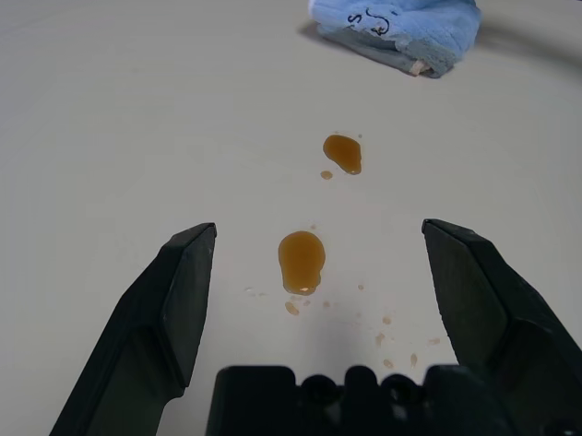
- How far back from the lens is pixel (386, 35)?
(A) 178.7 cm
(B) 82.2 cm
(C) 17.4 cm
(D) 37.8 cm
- D
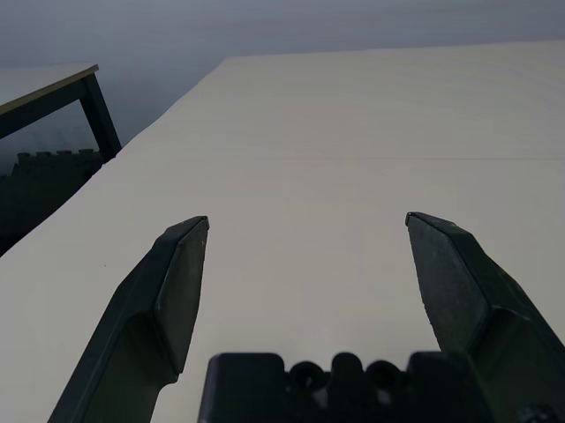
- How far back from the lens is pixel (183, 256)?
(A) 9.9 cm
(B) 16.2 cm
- A
